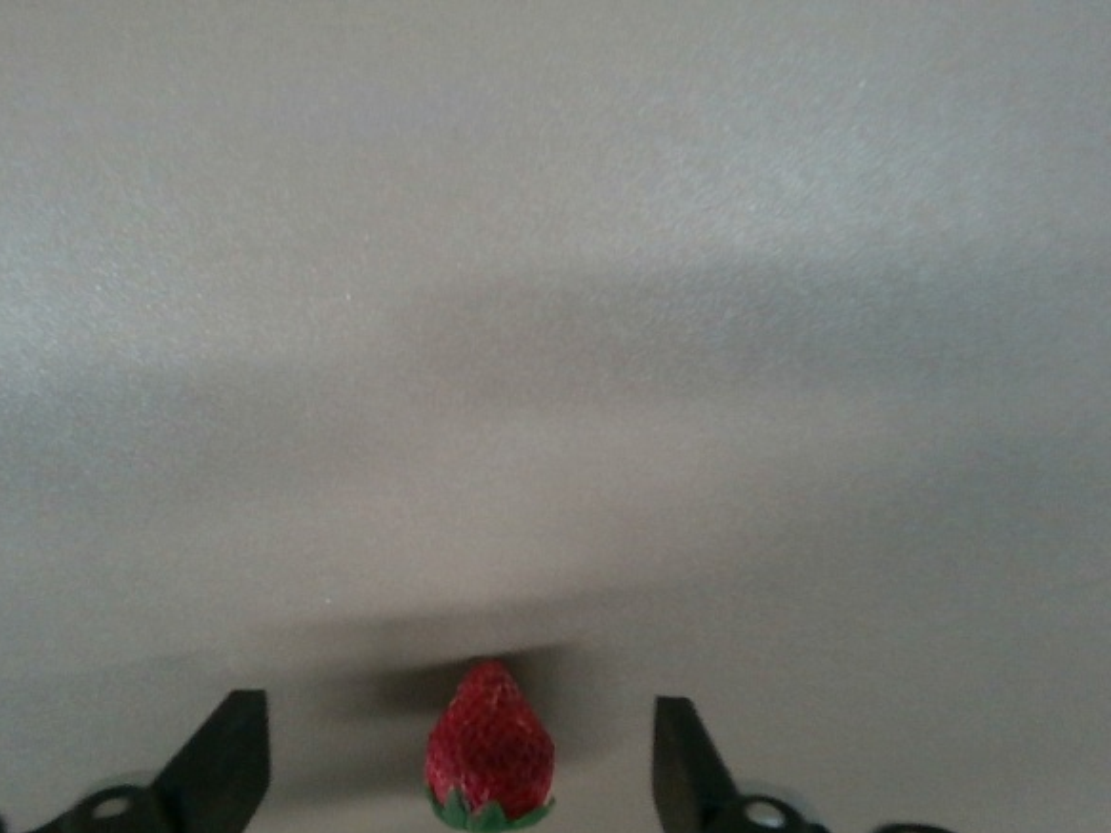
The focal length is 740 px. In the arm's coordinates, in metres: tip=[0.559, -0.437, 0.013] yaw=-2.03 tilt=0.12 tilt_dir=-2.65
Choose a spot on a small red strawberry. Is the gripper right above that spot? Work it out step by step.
Small red strawberry: at (492, 750)
Spot straight below the gripper: (460, 744)
Error right in the image ≈ 0.008 m
Error up in the image ≈ 0.000 m
Image right, in the arm's axes = (cos(yaw), sin(yaw)) = (cos(-2.03), sin(-2.03)) = (-0.443, -0.896)
Image up, in the arm's axes = (-sin(yaw), cos(yaw)) = (0.896, -0.443)
Move = error right * image right + error up * image up = 0.008 * (-0.443, -0.896) + 0.000 * (0.896, -0.443) = (-0.004, -0.007) m
Goal = tip + move = (0.559, -0.437) + (-0.004, -0.007) = (0.555, -0.444) m
Length of the move = sqrt((-0.004)^2 + (-0.007)^2) = 0.008 m
Lined up (within 0.02 m)? 0.008 < 0.02, so yes
